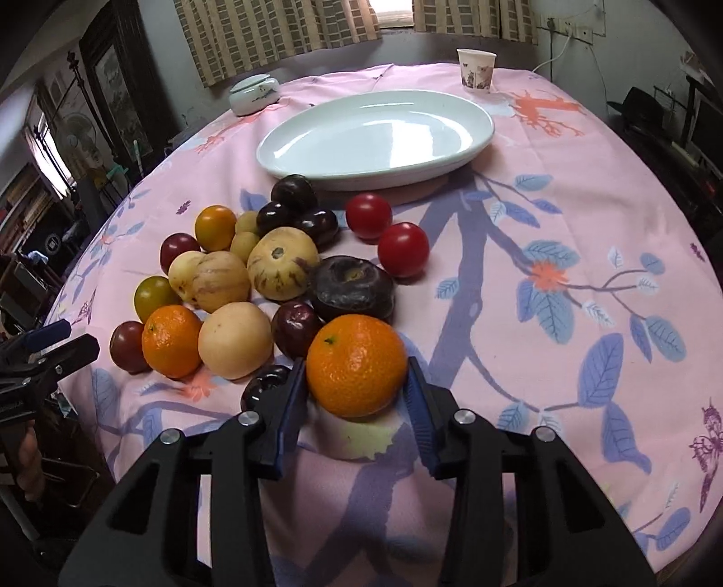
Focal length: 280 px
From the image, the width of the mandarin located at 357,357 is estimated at 1.5 inches.
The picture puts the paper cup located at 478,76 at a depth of 13.4 inches.
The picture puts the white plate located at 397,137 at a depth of 10.7 inches.
